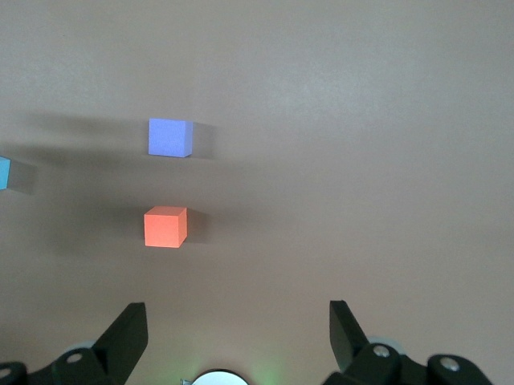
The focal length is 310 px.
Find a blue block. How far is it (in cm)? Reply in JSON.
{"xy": [4, 173], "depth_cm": 58.5}
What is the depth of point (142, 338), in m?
0.145
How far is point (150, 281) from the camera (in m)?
0.641
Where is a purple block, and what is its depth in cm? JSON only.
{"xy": [170, 136], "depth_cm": 51.1}
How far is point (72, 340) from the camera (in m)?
0.679
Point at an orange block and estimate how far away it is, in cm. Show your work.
Location: (165, 226)
Edges: (144, 226), (187, 226)
Apparent size = 187 - 144 = 43 px
Actual size ≈ 7.7 cm
Depth = focal length × actual size / apparent size = 310 × 7.7 / 43 = 55.5 cm
